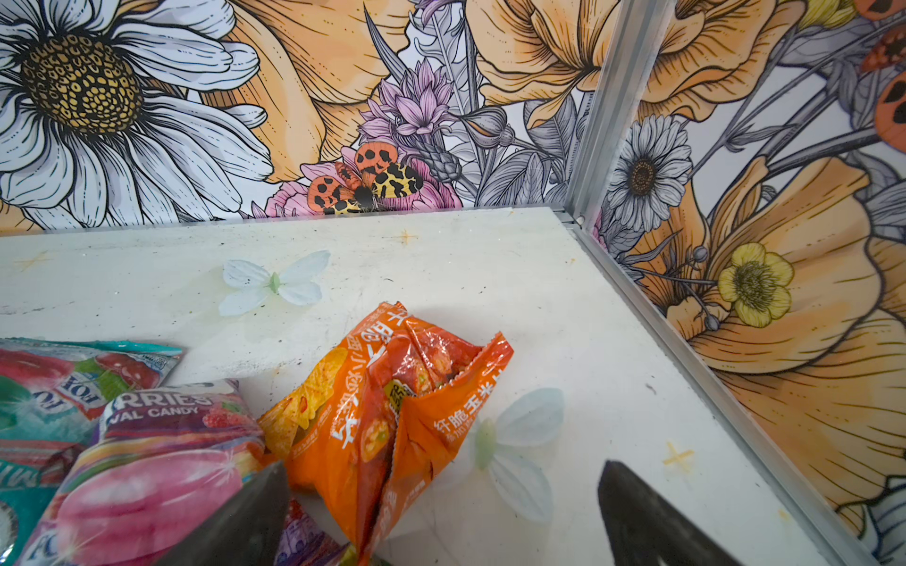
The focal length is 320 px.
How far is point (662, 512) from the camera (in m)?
0.069
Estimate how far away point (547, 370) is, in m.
0.247
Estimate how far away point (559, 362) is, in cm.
25.3
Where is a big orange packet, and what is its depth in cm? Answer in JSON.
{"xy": [366, 433], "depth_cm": 13.5}
